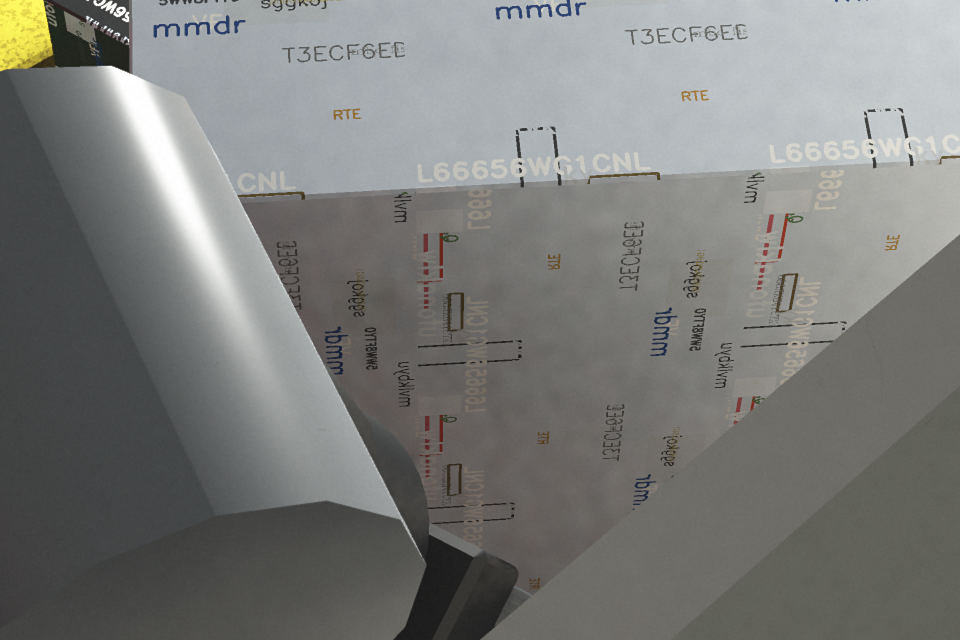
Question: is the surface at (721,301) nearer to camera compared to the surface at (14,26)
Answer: yes

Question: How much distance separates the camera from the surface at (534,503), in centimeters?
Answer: 70.7cm

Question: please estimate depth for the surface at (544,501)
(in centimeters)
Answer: 70.7cm

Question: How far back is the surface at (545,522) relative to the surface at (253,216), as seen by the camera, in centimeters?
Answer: 12.4cm

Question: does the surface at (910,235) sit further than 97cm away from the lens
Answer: no

